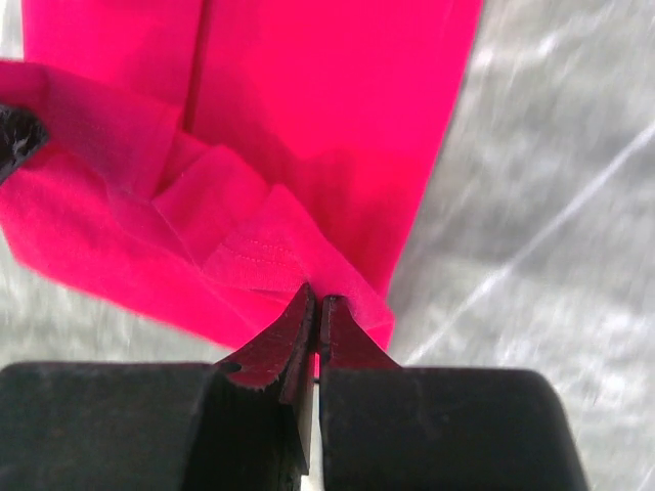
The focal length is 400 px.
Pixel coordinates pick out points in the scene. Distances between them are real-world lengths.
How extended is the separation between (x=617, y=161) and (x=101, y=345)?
0.33 meters

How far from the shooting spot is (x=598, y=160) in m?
0.18

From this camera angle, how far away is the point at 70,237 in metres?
0.21

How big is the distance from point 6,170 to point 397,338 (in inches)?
7.70

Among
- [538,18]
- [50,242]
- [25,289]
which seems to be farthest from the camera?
[25,289]

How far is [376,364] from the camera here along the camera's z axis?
7.7cm

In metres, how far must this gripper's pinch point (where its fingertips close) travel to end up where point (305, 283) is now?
0.009

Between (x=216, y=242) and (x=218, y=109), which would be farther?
(x=218, y=109)

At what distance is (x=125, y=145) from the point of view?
0.16m

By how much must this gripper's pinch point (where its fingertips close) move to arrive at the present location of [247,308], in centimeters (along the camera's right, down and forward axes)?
(-3.6, 1.2, 4.0)

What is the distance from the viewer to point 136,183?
163mm

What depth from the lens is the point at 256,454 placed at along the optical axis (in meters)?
0.05

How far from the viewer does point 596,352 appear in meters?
0.21

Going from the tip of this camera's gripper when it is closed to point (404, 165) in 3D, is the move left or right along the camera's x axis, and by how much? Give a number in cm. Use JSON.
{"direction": "right", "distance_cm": 3.8}

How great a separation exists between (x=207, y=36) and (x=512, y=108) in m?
0.14

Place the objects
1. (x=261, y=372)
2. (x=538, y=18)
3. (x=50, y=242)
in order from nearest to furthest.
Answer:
1. (x=261, y=372)
2. (x=538, y=18)
3. (x=50, y=242)

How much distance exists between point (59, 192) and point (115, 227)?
0.03m

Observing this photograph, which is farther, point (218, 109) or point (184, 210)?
point (218, 109)

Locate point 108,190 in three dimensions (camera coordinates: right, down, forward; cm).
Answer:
(-9.7, -2.3, 17.0)

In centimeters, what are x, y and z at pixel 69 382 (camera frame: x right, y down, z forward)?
(-2.2, 1.2, 3.3)

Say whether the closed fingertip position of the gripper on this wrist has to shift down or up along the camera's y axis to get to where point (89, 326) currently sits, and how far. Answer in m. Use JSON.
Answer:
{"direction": "down", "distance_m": 0.039}

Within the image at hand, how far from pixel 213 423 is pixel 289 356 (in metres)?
0.05

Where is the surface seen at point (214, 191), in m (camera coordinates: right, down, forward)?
(-0.052, -0.022, 0.172)

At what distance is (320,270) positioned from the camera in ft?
0.46

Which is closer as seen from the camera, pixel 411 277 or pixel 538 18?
pixel 538 18

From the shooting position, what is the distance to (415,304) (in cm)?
22.2

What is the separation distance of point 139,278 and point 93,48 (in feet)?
0.39
